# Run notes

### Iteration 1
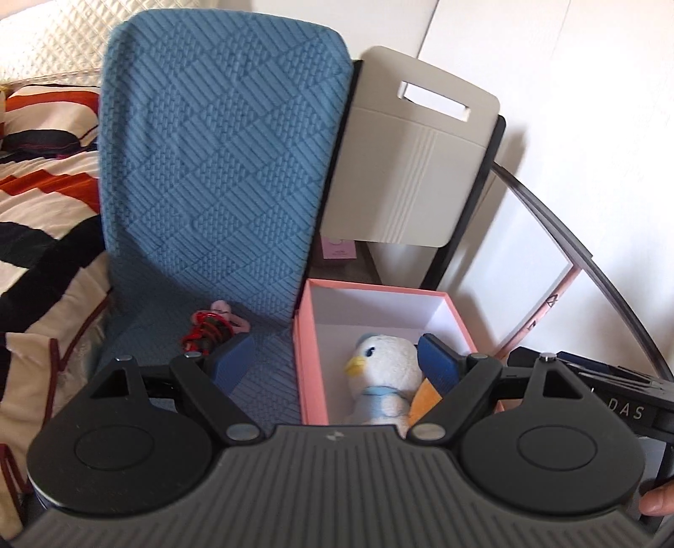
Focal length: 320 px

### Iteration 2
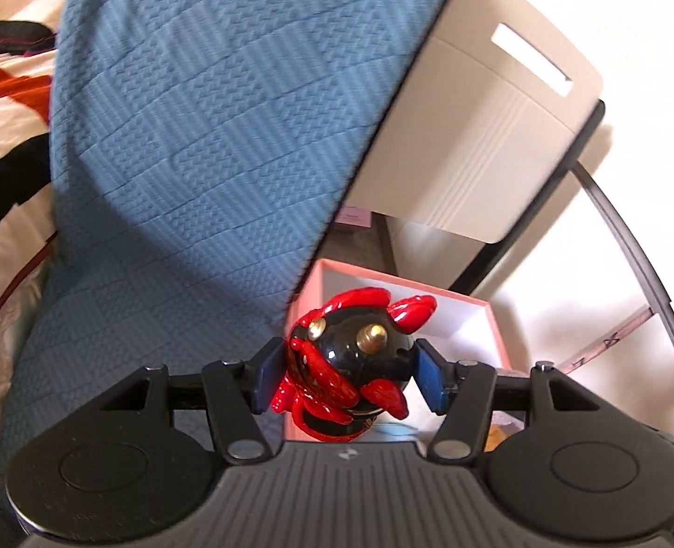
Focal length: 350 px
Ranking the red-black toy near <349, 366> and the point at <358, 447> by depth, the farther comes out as the red-black toy near <349, 366>.
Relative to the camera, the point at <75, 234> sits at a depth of 382 millimeters.
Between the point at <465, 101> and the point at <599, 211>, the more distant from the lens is the point at <599, 211>.
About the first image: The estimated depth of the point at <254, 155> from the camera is 428 millimeters.
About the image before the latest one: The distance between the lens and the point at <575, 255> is 472 millimeters.
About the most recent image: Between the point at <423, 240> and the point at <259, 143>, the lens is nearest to the point at <259, 143>.
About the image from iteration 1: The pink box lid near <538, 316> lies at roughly 540 millimeters from the camera.
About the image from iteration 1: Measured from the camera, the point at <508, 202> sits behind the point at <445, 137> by 122 millimeters.
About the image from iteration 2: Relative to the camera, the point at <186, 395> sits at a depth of 89 millimeters.
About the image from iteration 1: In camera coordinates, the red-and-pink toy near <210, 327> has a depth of 507 millimeters.
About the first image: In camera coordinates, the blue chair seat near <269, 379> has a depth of 531 millimeters.
